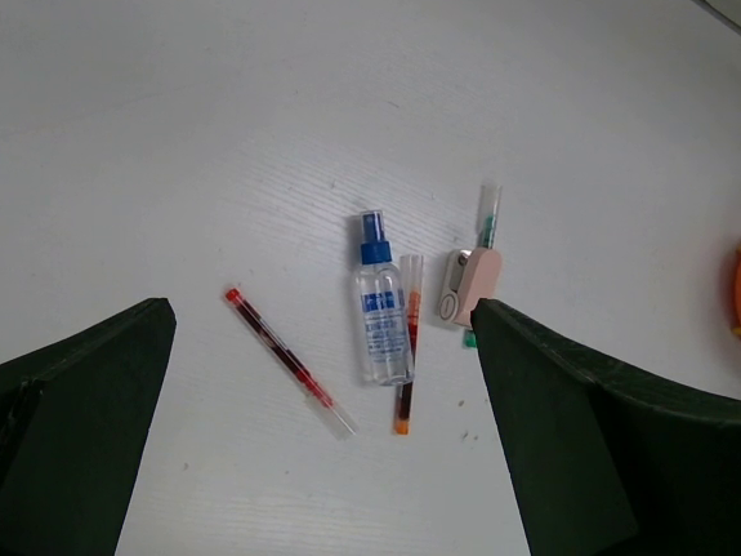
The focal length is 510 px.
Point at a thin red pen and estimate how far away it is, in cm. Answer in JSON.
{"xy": [326, 407], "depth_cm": 37.4}
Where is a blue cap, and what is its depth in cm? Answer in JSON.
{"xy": [374, 247], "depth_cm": 37.5}
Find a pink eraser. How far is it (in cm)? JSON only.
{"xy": [481, 275], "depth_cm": 39.0}
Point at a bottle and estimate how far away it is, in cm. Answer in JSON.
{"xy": [378, 278], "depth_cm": 37.4}
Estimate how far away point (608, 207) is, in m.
0.490
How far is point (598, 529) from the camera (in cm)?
8.0
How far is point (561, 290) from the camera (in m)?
0.463
